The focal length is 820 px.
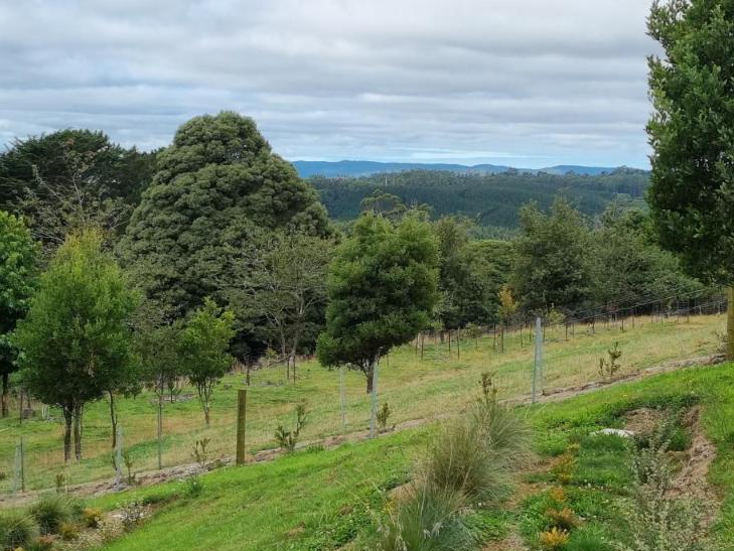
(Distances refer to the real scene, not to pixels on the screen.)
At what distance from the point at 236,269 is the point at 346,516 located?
94.8 feet

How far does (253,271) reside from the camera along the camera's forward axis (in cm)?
3791

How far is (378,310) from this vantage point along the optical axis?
25132 mm

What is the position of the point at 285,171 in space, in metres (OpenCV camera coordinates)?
(-4.29, -5.45, 42.45)

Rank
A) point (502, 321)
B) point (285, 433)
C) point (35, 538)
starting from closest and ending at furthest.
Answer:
point (35, 538)
point (285, 433)
point (502, 321)

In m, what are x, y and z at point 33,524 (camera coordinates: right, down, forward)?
(-5.31, 3.94, 13.21)

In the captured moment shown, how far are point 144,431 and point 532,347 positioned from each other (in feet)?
57.5

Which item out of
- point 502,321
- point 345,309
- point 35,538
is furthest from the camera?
point 502,321

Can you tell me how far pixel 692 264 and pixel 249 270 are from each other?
97.6 feet

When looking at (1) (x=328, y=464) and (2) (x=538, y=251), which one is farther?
(2) (x=538, y=251)

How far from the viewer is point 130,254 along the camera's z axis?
40.7 meters

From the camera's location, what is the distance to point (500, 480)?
9481 millimetres

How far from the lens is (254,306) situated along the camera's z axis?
37131 millimetres

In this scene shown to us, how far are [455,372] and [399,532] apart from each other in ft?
71.6

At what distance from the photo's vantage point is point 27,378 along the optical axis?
68.1ft

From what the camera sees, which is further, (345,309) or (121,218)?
(121,218)

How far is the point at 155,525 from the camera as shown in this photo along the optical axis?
43.8ft

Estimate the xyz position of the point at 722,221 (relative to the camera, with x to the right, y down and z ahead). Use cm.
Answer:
(419, -65, 974)

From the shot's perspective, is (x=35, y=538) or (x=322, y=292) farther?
(x=322, y=292)

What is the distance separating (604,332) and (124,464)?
21.6 m

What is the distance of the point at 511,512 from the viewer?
352 inches

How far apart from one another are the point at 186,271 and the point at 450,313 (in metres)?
15.1

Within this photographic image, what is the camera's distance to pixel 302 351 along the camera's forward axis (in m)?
40.5
